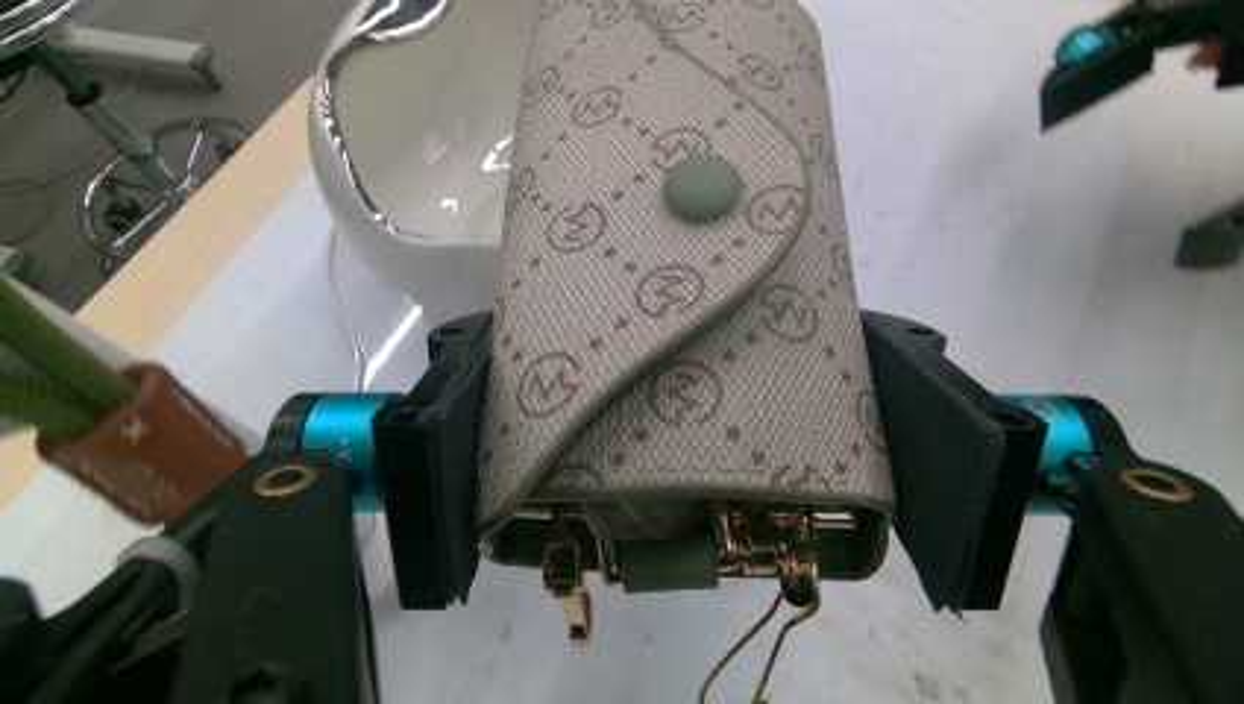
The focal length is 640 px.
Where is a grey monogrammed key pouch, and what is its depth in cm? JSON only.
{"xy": [679, 382], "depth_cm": 7.8}
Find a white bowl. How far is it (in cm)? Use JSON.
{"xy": [418, 80], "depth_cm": 22.2}
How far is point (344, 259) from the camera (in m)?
0.29
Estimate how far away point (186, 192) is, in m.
1.09
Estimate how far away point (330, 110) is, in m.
0.20
